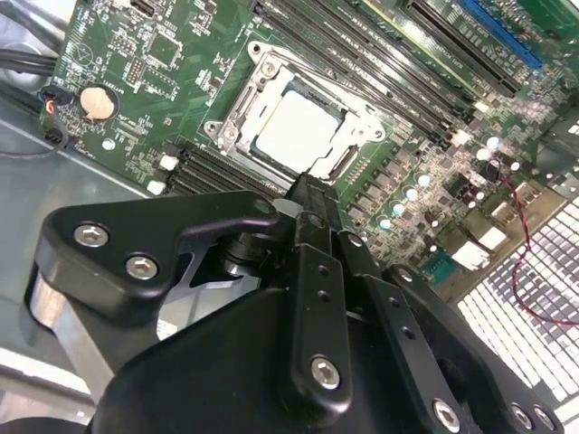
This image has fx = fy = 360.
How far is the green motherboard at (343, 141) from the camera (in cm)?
24.5
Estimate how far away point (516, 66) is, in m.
0.222
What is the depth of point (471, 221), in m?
0.263
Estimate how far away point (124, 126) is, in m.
0.234
